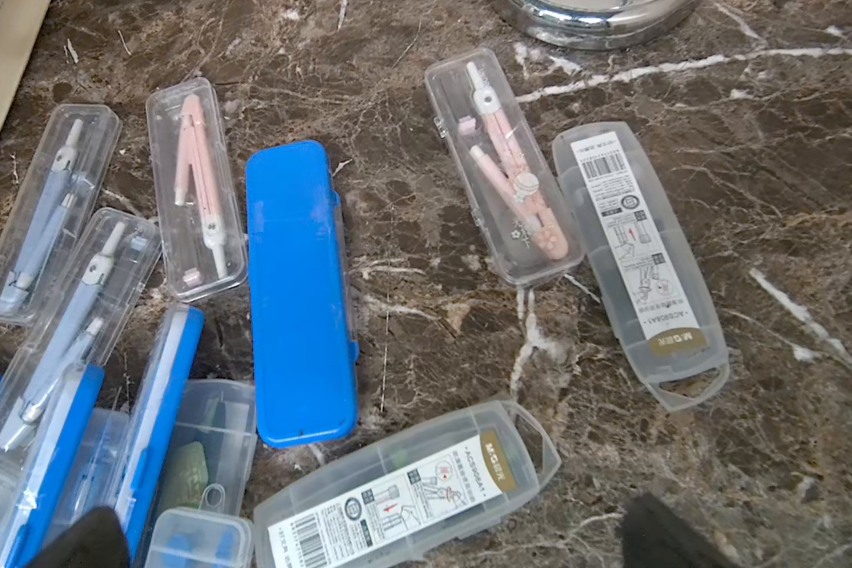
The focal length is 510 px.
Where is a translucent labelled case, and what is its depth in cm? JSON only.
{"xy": [57, 196], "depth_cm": 32.1}
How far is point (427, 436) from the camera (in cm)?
23.4
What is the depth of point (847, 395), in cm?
23.1
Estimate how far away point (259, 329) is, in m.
0.264
